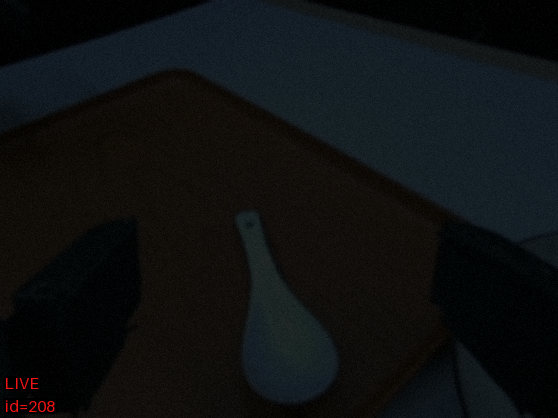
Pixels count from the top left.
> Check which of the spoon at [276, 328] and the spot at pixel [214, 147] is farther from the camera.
the spot at pixel [214, 147]
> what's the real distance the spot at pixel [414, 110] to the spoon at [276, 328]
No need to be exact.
about 256mm
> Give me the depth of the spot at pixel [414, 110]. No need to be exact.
about 356mm
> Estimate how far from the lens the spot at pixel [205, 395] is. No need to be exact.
about 178mm
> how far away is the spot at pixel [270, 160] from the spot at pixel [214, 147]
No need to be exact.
about 54mm
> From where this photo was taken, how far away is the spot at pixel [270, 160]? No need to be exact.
about 306mm
